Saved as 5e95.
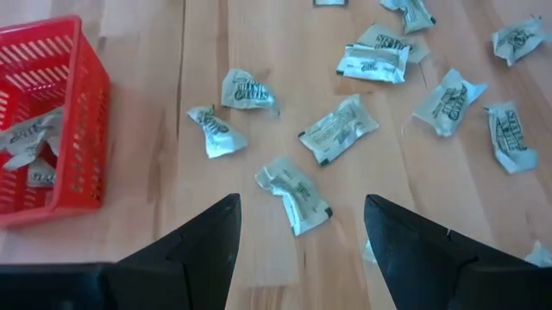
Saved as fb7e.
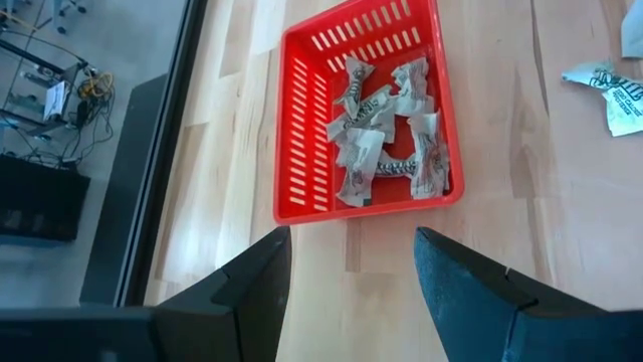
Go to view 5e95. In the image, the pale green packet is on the right.
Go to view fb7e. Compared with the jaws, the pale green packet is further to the right in the image.
